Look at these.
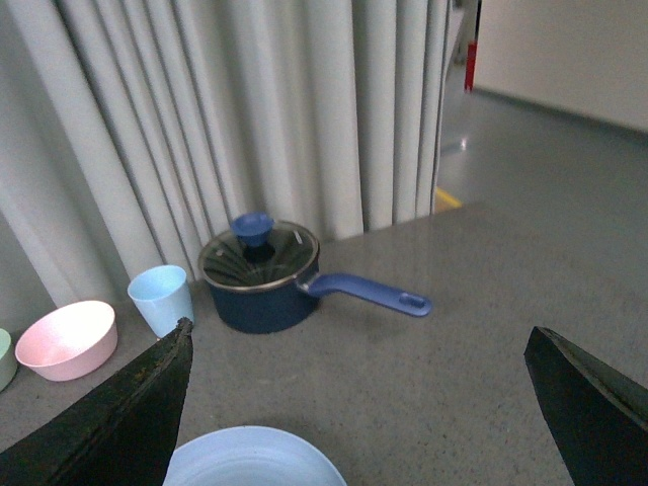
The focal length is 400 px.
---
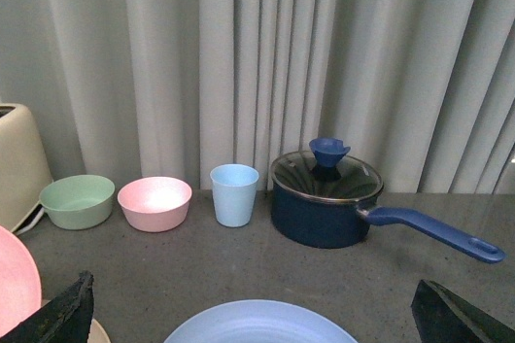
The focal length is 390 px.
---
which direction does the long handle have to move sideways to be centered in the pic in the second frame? left
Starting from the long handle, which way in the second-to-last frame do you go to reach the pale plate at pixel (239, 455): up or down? down
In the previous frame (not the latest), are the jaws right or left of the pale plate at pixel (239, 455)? right
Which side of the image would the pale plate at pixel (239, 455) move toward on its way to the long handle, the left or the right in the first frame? right
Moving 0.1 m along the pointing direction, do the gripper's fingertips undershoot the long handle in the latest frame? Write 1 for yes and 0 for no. 1
